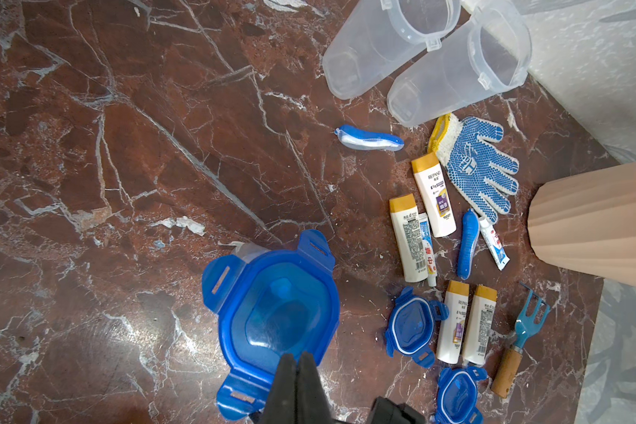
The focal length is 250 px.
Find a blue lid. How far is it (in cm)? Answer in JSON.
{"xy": [274, 301], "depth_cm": 16.6}
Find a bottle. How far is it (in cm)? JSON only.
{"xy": [404, 209], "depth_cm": 35.6}
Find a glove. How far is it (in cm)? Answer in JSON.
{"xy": [479, 167], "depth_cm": 42.9}
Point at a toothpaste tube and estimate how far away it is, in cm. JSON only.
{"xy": [489, 234], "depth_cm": 43.1}
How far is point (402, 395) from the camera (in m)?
0.391
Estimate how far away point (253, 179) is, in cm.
30.7
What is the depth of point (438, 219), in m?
0.381
